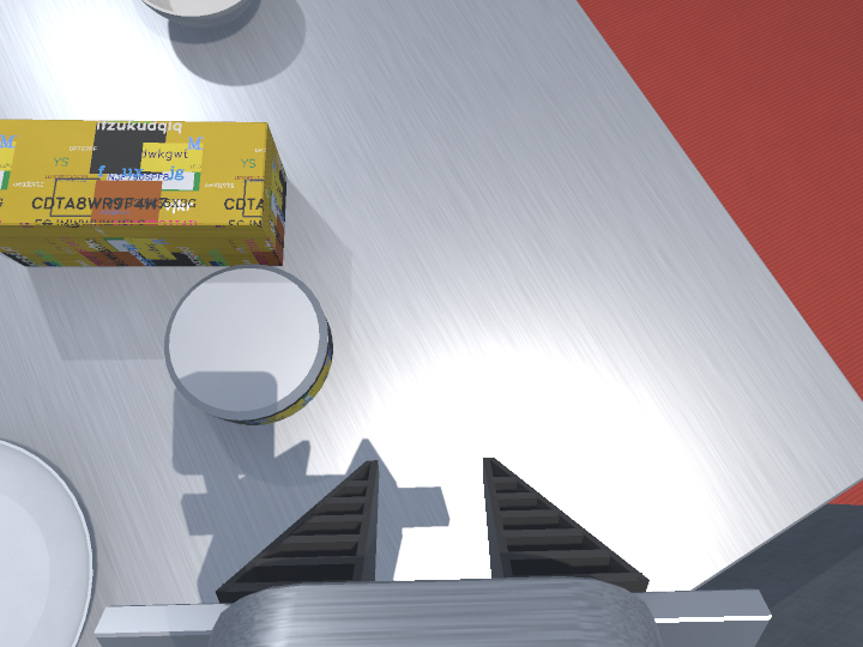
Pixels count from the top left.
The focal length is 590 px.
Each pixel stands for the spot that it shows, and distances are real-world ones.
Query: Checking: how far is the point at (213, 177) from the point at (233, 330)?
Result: 7.9 cm
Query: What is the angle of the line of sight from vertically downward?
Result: 16 degrees
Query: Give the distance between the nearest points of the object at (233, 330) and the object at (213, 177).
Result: 1.0 cm
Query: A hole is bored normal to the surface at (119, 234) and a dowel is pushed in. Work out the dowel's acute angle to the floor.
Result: 0 degrees
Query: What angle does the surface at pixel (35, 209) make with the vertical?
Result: 90 degrees
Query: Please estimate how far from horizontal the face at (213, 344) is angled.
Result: 0 degrees
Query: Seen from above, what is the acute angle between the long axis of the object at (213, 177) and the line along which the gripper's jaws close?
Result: 0 degrees
